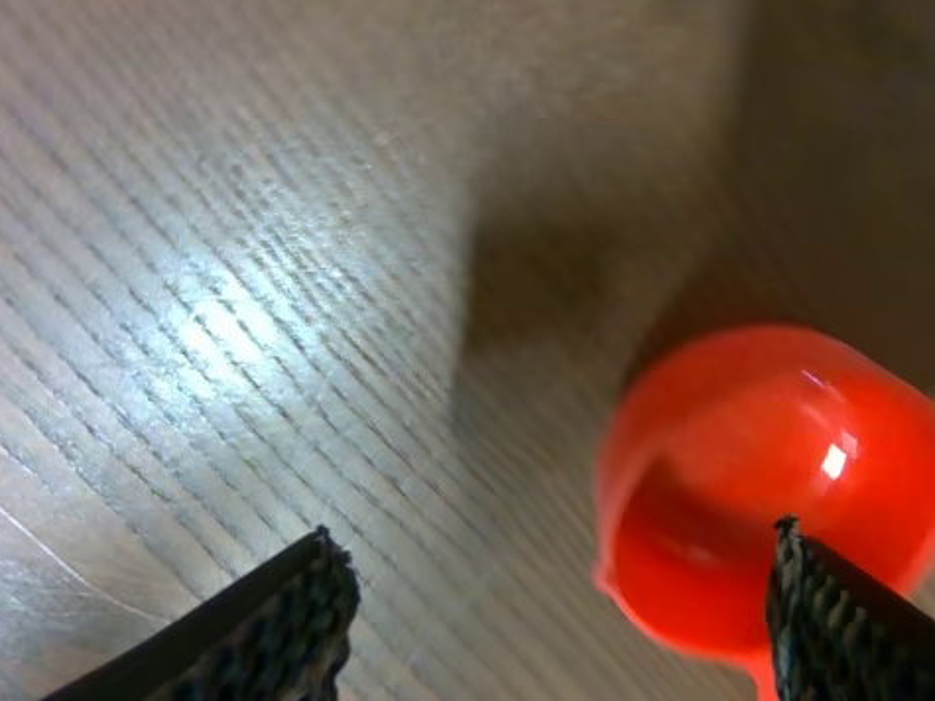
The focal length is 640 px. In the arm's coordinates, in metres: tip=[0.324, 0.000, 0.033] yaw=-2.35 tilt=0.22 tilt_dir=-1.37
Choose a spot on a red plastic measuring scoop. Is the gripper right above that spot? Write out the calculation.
Red plastic measuring scoop: at (768, 428)
Going straight down, the gripper lands at: (534, 452)
Gap right in the picture ≈ 0.049 m
Gap up in the picture ≈ 0.006 m
Picture right, in the arm's axes = (cos(yaw), sin(yaw)) = (cos(-2.35), sin(-2.35)) = (-0.703, -0.711)
Picture up, in the arm's axes = (-sin(yaw), cos(yaw)) = (0.711, -0.703)
Move = gap right * picture right + gap up * picture up = 0.049 * (-0.703, -0.711) + 0.006 * (0.711, -0.703) = (-0.030, -0.039) m
New position = tip + move = (0.324, 0.000) + (-0.030, -0.039) = (0.294, -0.039) m
Distance to move = sqrt((-0.030)^2 + (-0.039)^2) = 0.049 m
Lined up (within 0.02 m)? 0.049 >= 0.02, so no
